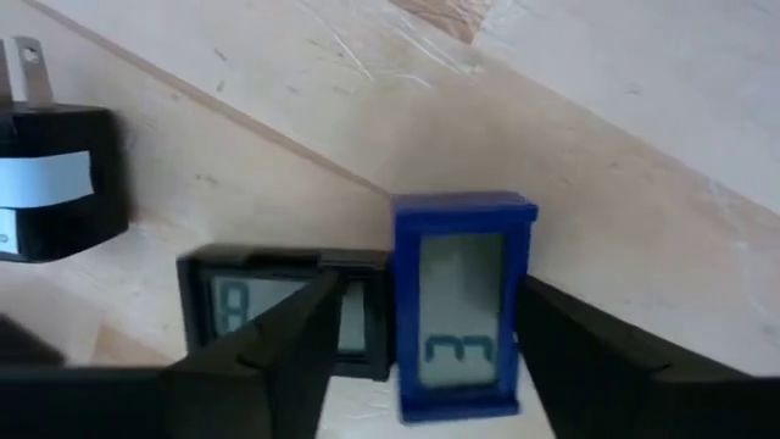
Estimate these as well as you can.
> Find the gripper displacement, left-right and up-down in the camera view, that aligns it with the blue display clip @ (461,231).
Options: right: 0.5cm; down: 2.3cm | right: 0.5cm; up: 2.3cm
right: 0.5cm; up: 2.3cm
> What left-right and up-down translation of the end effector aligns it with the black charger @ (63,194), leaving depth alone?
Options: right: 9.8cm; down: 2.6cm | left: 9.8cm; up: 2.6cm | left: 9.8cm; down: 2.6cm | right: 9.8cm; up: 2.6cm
left: 9.8cm; up: 2.6cm
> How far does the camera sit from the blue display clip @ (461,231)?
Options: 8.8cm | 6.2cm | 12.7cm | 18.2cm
8.8cm
